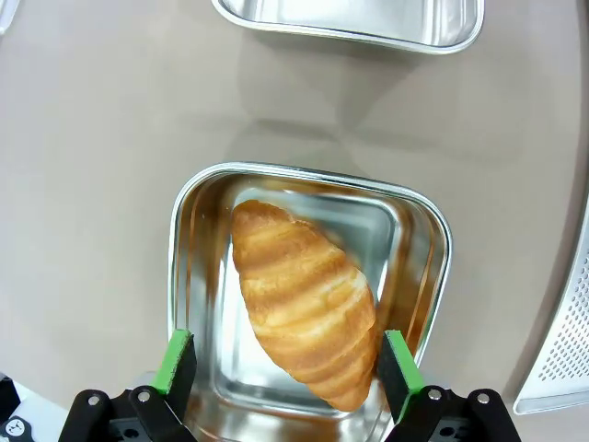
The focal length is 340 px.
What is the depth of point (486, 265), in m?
0.194
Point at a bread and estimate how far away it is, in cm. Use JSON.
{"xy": [309, 303], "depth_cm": 15.7}
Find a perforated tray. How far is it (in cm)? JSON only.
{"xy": [557, 382], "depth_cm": 21.2}
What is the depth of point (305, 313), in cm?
15.7
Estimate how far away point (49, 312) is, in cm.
23.8
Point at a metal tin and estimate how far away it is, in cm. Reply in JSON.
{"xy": [387, 226], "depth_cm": 18.5}
